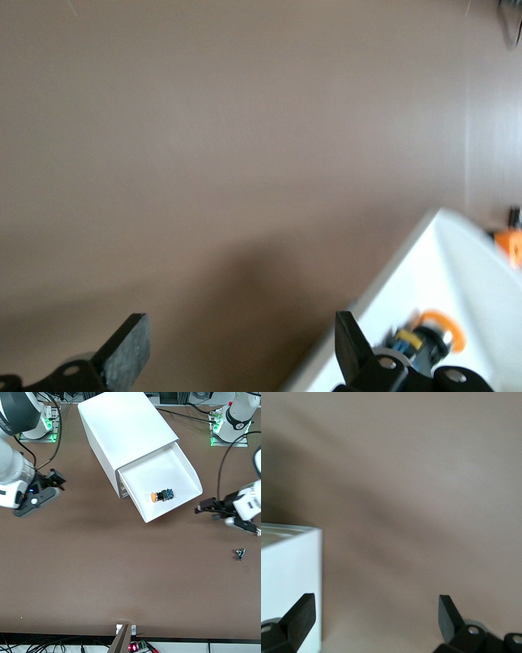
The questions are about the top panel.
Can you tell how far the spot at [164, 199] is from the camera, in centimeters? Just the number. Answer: 36.4
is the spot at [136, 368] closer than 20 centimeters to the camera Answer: Yes.
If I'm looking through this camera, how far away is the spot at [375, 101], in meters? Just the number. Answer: 0.545
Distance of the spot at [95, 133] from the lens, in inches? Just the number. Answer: 12.7
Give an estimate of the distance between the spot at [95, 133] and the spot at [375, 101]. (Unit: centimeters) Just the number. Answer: 44.0
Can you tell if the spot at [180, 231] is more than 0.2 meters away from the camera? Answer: Yes.
